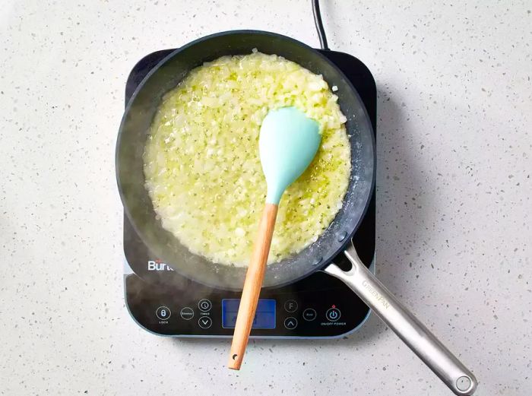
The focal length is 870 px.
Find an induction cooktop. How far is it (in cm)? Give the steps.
Pixel: (277, 305)
Edges: (147, 330), (372, 193)
Size in the image = √((372 − 147)² + (330 − 193)²) = 263 px
Actual size ≈ 33.2 cm
Depth = focal length × actual size ÷ size in the image = 870 × 33.2 ÷ 263 = 109.8 cm
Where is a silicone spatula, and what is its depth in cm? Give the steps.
Pixel: (278, 171)
Edges: (232, 367), (294, 107)
Size in the image = √((294 − 232)² + (367 − 107)²) = 267 px
Actual size ≈ 31.6 cm
Depth = focal length × actual size ÷ size in the image = 870 × 31.6 ÷ 267 = 103.0 cm
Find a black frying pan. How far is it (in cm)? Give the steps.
Pixel: (139, 135)
Edges: (121, 133), (372, 188)
Size in the image = √((372 − 121)² + (188 − 133)²) = 257 px
Actual size ≈ 31.3 cm
Depth = focal length × actual size ÷ size in the image = 870 × 31.3 ÷ 257 = 106.0 cm
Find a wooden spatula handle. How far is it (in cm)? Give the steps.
Pixel: (253, 286)
Edges: (233, 369), (271, 204)
Size in the image = √((271 − 233)² + (369 − 204)²) = 169 px
Actual size ≈ 19.4 cm
Depth = focal length × actual size ÷ size in the image = 870 × 19.4 ÷ 169 = 99.9 cm
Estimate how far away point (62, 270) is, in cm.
113.8
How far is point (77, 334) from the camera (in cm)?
113.8
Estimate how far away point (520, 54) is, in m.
1.14
